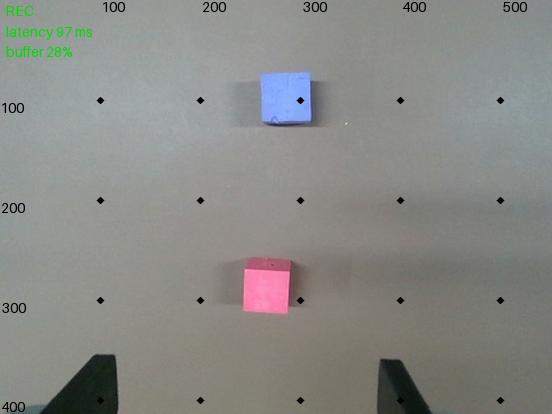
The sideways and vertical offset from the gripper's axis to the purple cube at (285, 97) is 2.1 centimeters right and 17.4 centimeters up.
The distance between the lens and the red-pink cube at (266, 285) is 58.9 centimeters.
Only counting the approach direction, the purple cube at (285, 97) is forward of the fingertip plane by 39.7 centimeters.
